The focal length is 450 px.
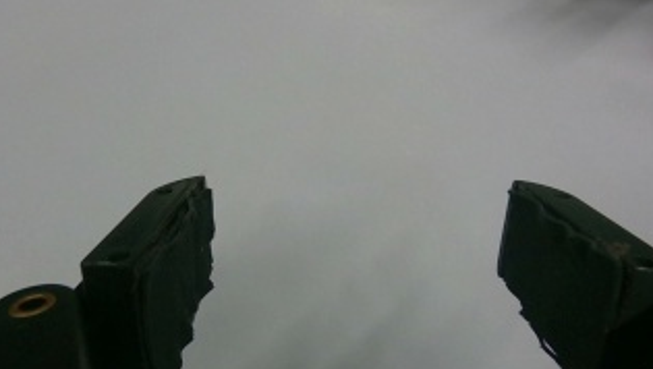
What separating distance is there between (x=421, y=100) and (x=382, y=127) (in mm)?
35

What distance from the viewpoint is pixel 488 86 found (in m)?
0.273

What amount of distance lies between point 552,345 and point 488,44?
255 millimetres

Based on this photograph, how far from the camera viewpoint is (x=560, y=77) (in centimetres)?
28.6

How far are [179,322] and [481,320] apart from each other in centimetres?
13.9

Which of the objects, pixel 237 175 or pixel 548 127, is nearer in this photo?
pixel 237 175

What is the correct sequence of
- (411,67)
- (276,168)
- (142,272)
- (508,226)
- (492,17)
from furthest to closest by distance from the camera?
(492,17) → (411,67) → (276,168) → (508,226) → (142,272)

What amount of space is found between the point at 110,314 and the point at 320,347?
4.44 inches

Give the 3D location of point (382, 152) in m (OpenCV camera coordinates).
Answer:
(0.029, -0.016, 0.232)

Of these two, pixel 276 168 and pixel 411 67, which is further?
pixel 411 67

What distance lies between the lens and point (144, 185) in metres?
0.204

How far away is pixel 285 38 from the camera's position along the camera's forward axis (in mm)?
281

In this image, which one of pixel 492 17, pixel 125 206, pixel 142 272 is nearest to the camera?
pixel 142 272

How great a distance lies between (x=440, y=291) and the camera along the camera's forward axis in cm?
18.8

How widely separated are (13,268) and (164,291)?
0.458ft

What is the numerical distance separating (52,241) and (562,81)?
0.293 metres

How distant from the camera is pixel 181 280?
0.081 m

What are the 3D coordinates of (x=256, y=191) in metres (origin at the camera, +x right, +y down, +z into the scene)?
(-0.033, 0.003, 0.208)

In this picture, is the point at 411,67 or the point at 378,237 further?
the point at 411,67

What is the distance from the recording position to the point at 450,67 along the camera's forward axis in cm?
28.1

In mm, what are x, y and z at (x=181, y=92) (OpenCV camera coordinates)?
(-79, -50, 243)

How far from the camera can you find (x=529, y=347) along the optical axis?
0.581 ft

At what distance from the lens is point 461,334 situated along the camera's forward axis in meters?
0.177
